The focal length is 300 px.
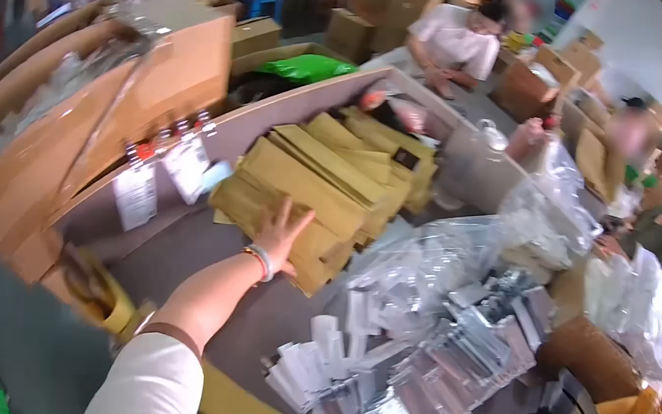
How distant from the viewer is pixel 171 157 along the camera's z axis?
476 millimetres

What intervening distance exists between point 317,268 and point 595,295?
705mm

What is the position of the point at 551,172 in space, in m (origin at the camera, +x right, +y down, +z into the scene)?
(0.860, -0.149, 0.958)

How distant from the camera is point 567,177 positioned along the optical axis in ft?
3.115

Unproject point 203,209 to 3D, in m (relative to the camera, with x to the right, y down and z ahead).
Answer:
(-0.298, 0.004, 0.656)

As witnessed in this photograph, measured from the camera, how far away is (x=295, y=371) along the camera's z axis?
0.473m

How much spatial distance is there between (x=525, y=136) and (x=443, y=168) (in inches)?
17.18

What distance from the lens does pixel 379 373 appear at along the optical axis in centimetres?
50.4

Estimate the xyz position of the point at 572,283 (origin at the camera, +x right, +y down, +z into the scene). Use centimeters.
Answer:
(61.5, 19.9, 58.2)

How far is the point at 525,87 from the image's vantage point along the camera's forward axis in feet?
4.651

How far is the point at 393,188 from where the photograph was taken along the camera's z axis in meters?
0.599

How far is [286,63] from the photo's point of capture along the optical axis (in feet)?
2.714

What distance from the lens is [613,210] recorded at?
3.898 feet

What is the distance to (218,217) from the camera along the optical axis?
0.634 meters

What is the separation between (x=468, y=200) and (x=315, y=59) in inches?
24.67

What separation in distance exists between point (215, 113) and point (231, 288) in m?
0.367

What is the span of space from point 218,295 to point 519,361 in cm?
55.6
